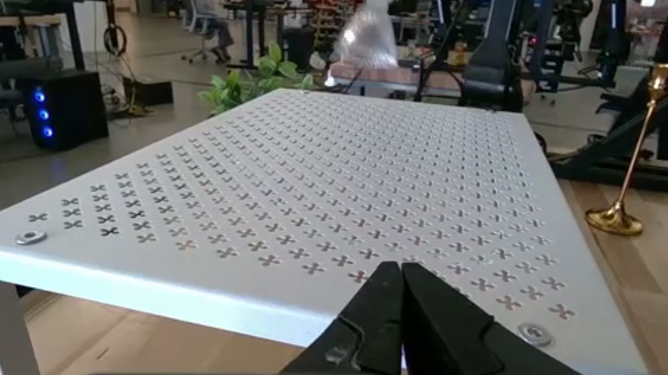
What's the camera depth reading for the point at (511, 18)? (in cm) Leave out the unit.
63.9
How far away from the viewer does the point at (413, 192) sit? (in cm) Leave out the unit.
21.5
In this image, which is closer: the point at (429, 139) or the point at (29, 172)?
point at (429, 139)
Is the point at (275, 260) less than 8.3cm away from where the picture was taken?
no
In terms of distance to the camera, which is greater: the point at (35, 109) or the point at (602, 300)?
point at (35, 109)
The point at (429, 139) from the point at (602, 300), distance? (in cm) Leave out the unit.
17.6
